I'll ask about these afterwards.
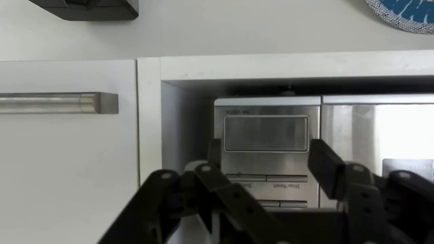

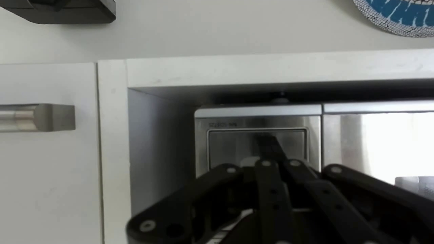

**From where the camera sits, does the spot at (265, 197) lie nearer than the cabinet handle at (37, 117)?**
yes

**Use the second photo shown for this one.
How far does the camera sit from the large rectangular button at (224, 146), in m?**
Its depth is about 0.171 m.

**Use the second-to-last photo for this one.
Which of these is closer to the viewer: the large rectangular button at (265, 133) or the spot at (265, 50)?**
The closer one is the large rectangular button at (265, 133).

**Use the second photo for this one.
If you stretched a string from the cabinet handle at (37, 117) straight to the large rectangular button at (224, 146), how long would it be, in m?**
They're about 0.110 m apart.

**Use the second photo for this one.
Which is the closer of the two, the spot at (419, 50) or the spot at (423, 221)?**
The spot at (423, 221) is nearer.

